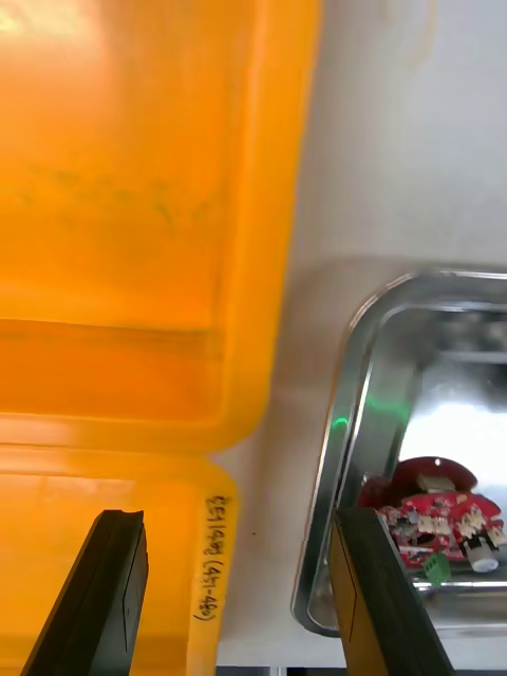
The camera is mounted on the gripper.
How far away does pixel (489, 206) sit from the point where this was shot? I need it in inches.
about 7.5 in
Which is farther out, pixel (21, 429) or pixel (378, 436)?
pixel (378, 436)
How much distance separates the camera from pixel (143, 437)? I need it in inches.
about 6.1 in
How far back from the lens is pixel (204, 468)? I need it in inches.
about 6.4 in
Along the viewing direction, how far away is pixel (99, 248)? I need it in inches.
about 7.5 in
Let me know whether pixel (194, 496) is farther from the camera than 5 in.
yes
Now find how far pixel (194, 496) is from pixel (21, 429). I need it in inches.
about 2.8 in
